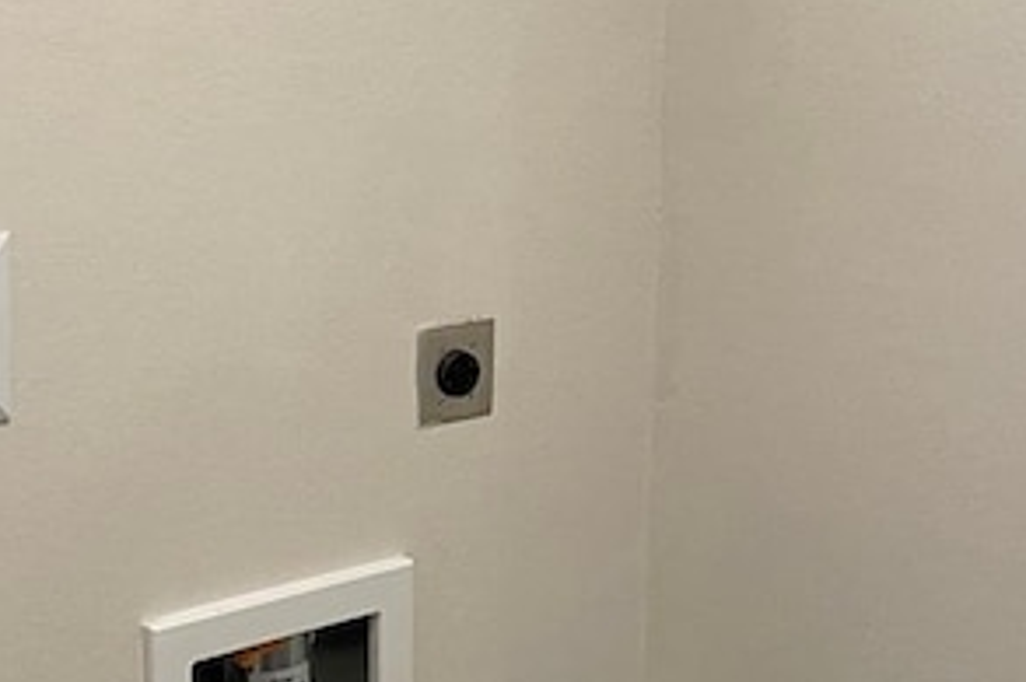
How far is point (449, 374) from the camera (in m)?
2.727
